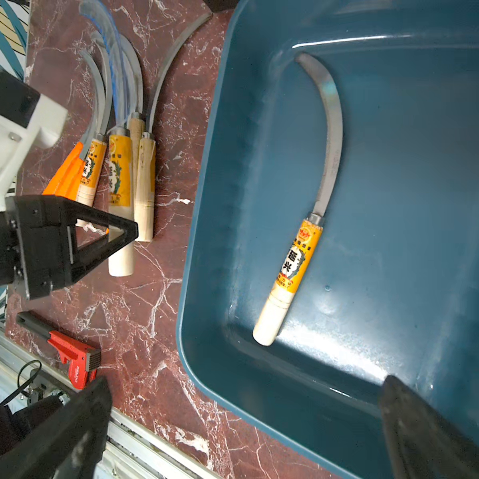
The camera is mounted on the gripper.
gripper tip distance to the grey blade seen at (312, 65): 28.0 centimeters
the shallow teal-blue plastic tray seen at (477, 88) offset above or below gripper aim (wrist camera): up by 9.0 centimeters
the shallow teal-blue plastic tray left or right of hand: right
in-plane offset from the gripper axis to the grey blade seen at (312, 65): right by 6.6 centimeters, up by 11.0 centimeters
